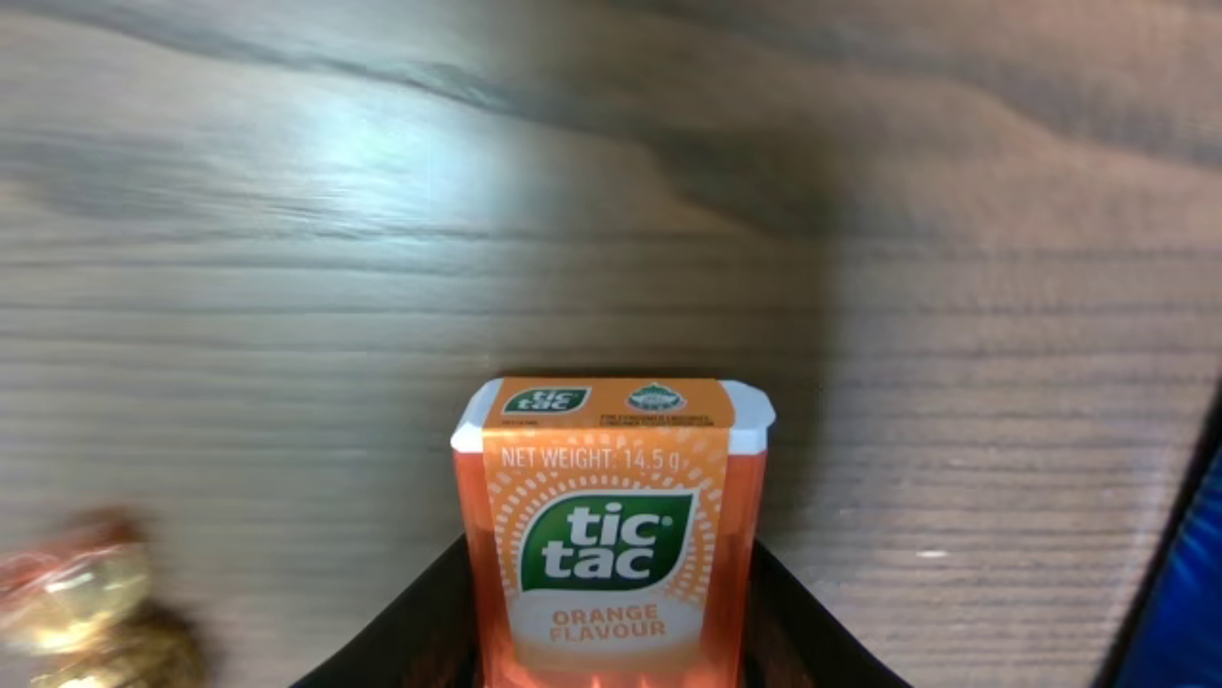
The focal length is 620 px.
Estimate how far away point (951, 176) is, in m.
0.09
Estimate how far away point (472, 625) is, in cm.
8.6
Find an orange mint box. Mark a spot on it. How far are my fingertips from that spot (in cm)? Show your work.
Where the fingertips would meet: at (599, 574), depth ≈ 9.6 cm
Orange mint box: at (608, 465), depth ≈ 7.4 cm
Ahead = object depth − fingertip depth = 7.4 − 9.6 = -2.2 cm
Right of the fingertips ≈ 0.1 cm
Down from the fingertips ≈ -2.1 cm
Distance = √(ahead² + right² + down²) = √((-2.2)² + 0.1² + (-2.1)²) = 3.0 cm
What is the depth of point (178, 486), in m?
0.10
